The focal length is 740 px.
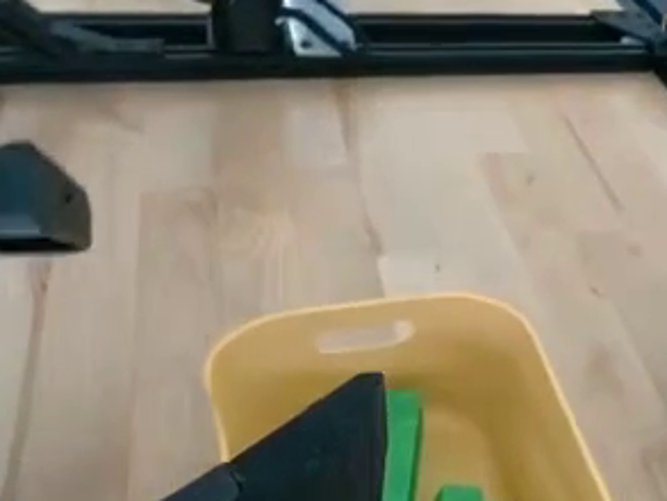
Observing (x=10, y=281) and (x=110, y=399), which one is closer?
(x=110, y=399)

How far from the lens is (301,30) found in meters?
0.607

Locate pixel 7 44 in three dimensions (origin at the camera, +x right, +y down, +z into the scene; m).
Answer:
(-0.233, -0.151, 0.593)

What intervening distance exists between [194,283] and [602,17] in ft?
1.521

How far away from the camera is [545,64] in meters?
0.624

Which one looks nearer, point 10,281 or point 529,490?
point 529,490

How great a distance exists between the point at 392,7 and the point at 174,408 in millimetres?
452

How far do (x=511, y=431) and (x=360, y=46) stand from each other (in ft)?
1.231

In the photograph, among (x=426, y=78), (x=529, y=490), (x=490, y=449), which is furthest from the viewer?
(x=426, y=78)

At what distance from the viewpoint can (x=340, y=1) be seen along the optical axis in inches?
26.04

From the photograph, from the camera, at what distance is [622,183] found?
521 millimetres

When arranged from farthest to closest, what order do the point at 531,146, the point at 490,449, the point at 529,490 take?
1. the point at 531,146
2. the point at 490,449
3. the point at 529,490

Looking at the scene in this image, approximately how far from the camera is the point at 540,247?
0.472 meters

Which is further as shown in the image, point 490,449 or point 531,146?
point 531,146

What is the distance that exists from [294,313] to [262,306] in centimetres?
11.0

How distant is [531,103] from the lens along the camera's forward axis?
59.5 cm

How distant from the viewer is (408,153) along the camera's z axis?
0.539m

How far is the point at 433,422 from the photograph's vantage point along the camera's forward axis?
0.369 m

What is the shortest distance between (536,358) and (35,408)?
0.243m

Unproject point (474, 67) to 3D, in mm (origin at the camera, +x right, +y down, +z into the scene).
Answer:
(121, -156, 618)

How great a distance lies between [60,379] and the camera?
15.64 inches

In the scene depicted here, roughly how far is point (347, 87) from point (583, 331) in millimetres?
289

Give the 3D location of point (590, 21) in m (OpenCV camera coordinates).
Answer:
(0.241, -0.215, 0.662)
